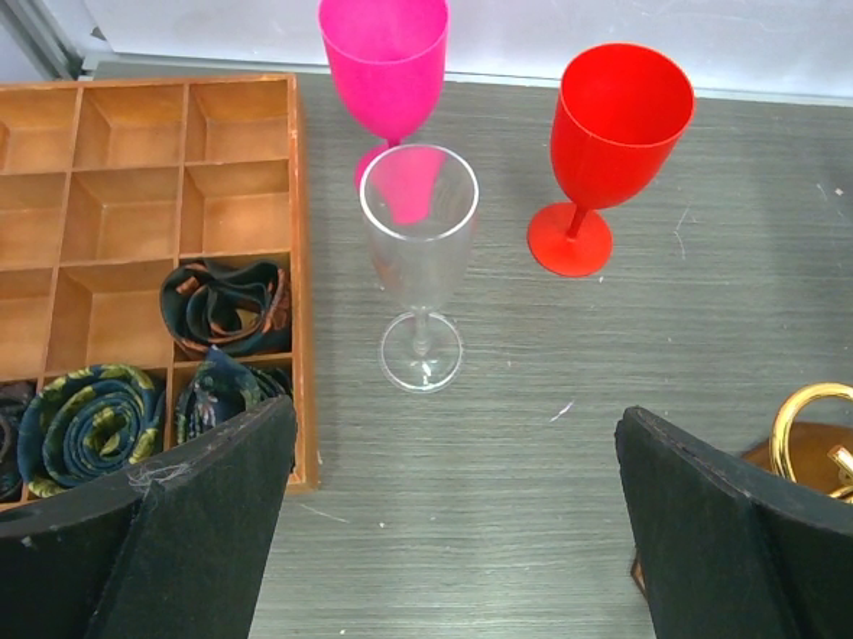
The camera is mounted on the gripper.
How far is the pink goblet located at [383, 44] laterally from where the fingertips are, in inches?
left: 2.3 inches
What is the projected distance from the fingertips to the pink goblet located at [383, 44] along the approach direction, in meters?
0.353 meters
